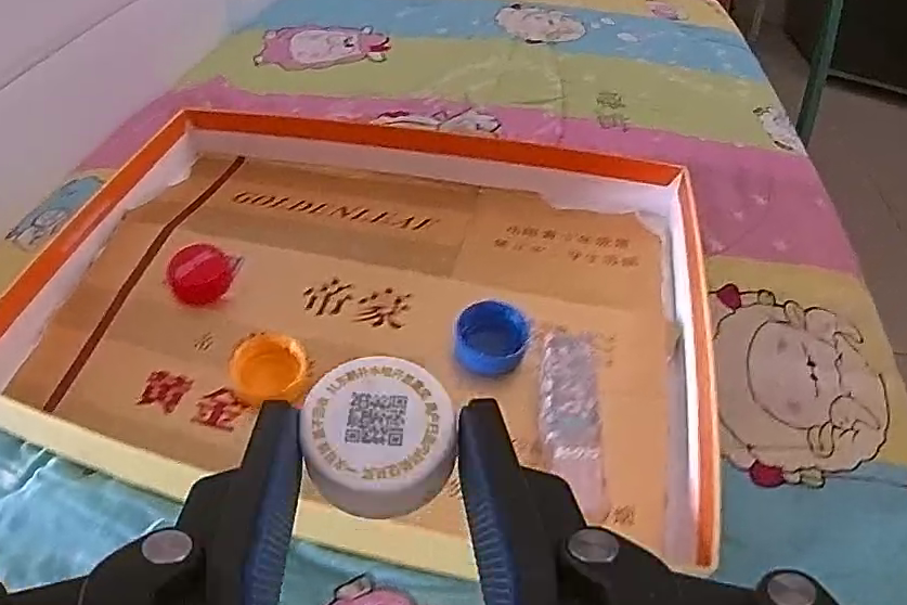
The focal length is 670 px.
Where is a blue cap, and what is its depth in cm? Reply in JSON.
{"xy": [489, 329], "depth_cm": 28.0}
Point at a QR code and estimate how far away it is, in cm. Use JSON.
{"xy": [375, 416], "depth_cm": 12.0}
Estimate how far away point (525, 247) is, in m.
0.329
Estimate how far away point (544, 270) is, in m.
0.315
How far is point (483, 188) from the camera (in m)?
0.373
